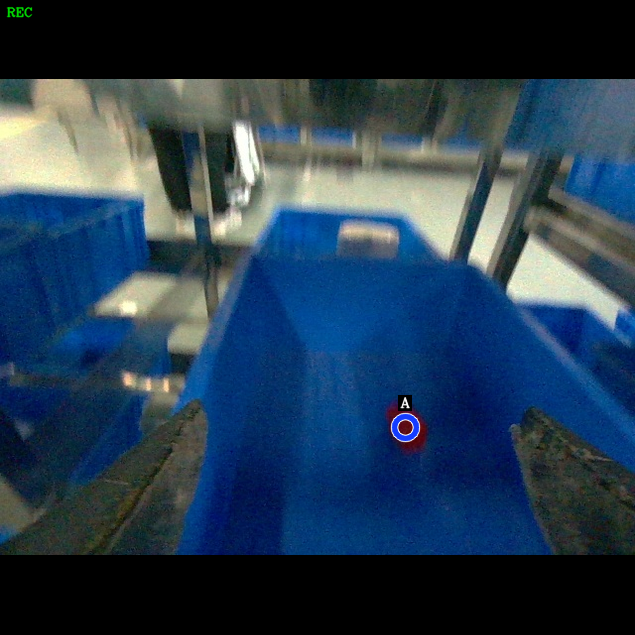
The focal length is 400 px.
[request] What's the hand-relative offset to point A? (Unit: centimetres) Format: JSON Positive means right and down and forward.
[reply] {"right_cm": 8.6, "down_cm": 28.2, "forward_cm": 28.3}
